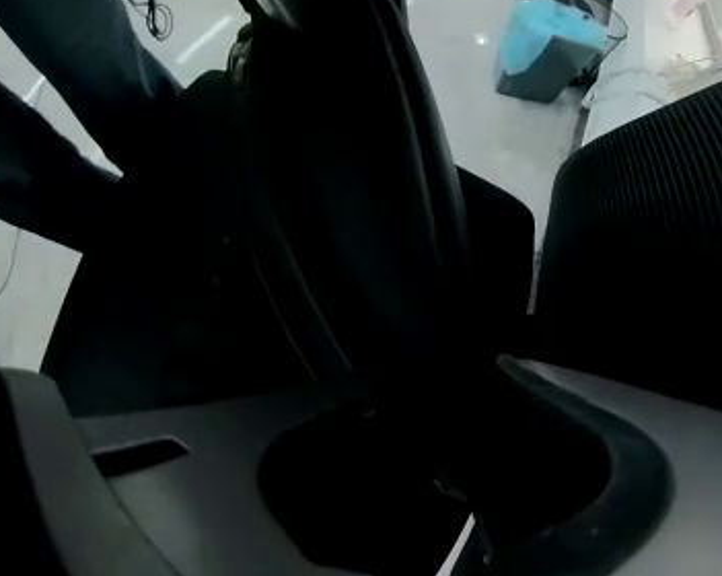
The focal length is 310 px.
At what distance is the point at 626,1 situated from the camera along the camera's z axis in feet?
1.916

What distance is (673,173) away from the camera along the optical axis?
3.92 inches

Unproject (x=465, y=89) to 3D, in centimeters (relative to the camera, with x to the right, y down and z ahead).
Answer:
(32.5, -67.1, 87.4)

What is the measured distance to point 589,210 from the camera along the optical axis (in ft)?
0.545

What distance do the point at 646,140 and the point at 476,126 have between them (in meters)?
0.881

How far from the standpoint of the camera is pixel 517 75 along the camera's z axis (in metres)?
0.718

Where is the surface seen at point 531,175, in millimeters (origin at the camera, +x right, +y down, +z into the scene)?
(522, -338, 824)

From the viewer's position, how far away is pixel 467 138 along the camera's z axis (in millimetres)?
860

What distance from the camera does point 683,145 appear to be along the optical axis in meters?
0.091

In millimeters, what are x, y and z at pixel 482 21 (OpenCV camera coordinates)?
(424, -1073, 897)

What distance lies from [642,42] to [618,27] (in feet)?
1.210

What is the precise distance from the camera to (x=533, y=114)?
83.7 cm

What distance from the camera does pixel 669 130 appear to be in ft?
0.324

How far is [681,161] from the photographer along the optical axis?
94mm

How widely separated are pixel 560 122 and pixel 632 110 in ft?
1.570

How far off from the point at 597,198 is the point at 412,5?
1.335 metres

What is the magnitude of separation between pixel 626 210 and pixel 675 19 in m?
1.116
